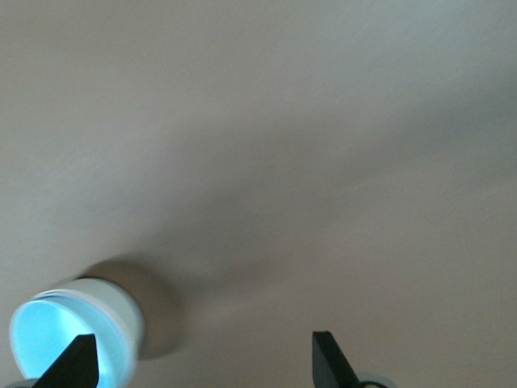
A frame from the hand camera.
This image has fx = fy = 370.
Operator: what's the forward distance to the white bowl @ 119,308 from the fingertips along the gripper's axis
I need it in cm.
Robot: 17.3 cm
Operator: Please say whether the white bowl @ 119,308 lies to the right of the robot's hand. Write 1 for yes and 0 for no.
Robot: 0
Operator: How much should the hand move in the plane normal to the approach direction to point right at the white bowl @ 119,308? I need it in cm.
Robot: 9.1 cm left / 5.7 cm down
